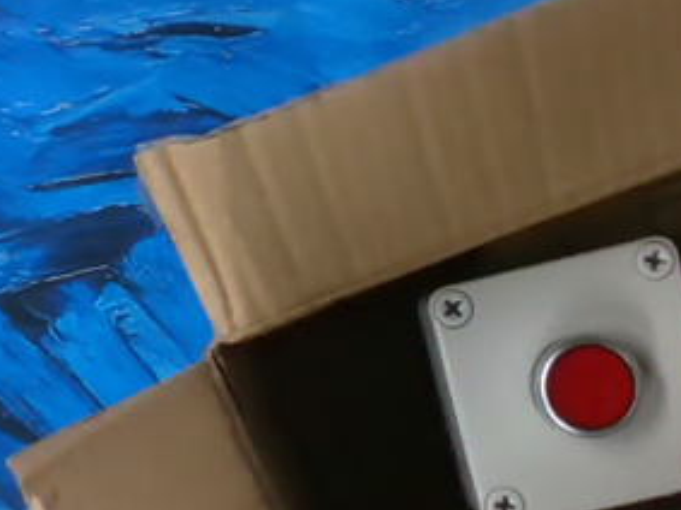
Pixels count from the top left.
the red button - width ... 2.5 cm
lens-to-red button distance ... 30.7 cm
